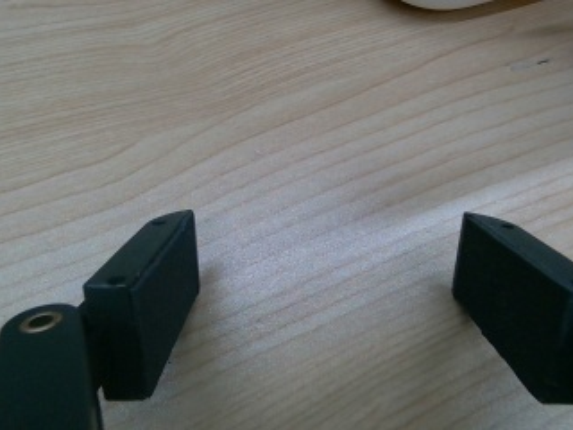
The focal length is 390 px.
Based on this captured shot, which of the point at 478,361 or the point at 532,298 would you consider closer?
the point at 532,298

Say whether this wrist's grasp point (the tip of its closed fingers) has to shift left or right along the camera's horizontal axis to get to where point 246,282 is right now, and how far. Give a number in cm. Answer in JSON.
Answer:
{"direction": "left", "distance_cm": 2.2}

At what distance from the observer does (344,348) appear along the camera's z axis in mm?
100

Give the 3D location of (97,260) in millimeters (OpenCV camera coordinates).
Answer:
(-54, 13, 112)

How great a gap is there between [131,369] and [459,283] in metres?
0.081

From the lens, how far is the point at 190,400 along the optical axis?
0.310 feet

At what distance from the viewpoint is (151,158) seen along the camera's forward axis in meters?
0.129

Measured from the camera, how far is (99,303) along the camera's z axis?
0.201 feet

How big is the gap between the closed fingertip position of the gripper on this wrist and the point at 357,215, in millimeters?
14

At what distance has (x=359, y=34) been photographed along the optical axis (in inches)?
6.22

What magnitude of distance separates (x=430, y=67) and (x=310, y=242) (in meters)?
0.089

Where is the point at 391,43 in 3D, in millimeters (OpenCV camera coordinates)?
(42, -69, 156)

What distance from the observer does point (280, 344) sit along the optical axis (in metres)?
0.101

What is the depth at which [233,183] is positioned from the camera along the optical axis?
0.407 ft

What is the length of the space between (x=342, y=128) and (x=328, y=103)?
0.012 m

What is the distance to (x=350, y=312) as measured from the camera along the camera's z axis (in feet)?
0.342

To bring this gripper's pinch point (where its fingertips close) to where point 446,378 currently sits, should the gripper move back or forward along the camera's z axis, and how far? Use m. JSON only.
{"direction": "back", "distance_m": 0.017}

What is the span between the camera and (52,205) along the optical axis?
0.121 meters

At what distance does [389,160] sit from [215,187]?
0.057 m

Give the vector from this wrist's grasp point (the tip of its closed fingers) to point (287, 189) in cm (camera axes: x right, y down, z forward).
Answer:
(-1.0, -1.6, 1.0)

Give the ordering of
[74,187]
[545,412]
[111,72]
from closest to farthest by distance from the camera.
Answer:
[545,412] < [74,187] < [111,72]

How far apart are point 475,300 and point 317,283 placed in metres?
0.040

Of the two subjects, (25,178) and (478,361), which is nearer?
(478,361)

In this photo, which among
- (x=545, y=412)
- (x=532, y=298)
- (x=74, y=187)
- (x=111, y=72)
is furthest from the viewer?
(x=111, y=72)

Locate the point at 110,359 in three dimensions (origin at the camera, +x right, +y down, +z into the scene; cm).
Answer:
(-2.9, 2.4, 6.3)

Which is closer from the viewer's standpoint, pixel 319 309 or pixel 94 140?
pixel 319 309

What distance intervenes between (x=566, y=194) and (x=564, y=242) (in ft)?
0.059
